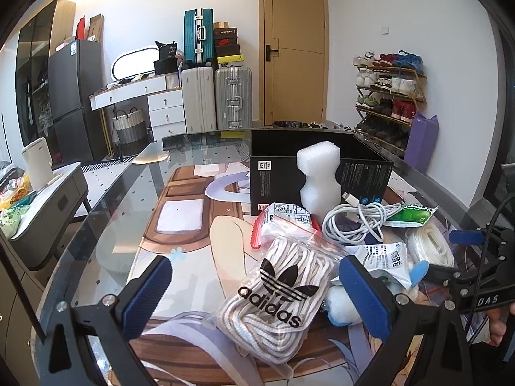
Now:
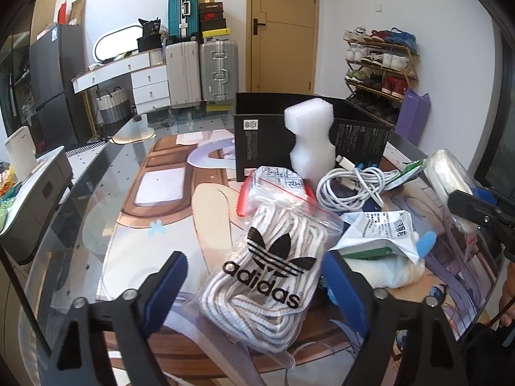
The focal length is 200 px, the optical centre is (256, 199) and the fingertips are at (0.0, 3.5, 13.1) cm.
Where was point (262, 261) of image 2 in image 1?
[272, 287]
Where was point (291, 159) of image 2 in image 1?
[301, 196]
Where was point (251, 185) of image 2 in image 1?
[264, 219]
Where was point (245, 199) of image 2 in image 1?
[258, 233]
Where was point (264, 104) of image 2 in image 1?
[277, 143]
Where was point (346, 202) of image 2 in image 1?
[349, 236]
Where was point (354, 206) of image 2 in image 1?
[355, 239]
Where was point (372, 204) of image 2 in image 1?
[374, 236]
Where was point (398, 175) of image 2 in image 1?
[400, 209]
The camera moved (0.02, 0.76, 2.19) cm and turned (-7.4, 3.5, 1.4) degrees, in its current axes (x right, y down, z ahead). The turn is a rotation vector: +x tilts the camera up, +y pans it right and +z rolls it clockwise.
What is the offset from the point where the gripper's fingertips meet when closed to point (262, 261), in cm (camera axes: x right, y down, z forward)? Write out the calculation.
Match in image 1: (272, 287)
Lens distortion: small
Corrected for the turn = (272, 287) rotated by (7.4, -3.5, -1.4) degrees = (261, 257)
Shift in y = 257 - 261 = -4 px, too small to triangulate
Estimated depth ≈ 10.9 cm
Right of the camera = (x - centre x) * depth / focal length = (262 - 256) * 10.9 / 200 = 0.3 cm
Down from the camera = (y - centre y) * depth / focal length = (261 - 199) * 10.9 / 200 = 3.4 cm
From the fingertips = (right, down, depth) - fingertips = (0.3, 3.4, 10.9) - (0.0, 3.5, 13.1) = (0.3, -0.1, -2.2) cm
Would closing now pinch that exact spot? yes
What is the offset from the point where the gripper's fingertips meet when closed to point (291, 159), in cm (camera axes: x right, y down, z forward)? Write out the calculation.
Match in image 1: (301, 196)
Lens distortion: too large to triangulate
Estimated depth ≈ 18.8 cm
Right of the camera = (x - centre x) * depth / focal length = (291 - 256) * 18.8 / 200 = 3.3 cm
Down from the camera = (y - centre y) * depth / focal length = (159 - 199) * 18.8 / 200 = -3.8 cm
From the fingertips = (right, down, depth) - fingertips = (3.3, -3.8, 18.8) - (0.0, 3.5, 13.1) = (3.3, -7.3, 5.7) cm
Would closing now pinch that exact spot? no
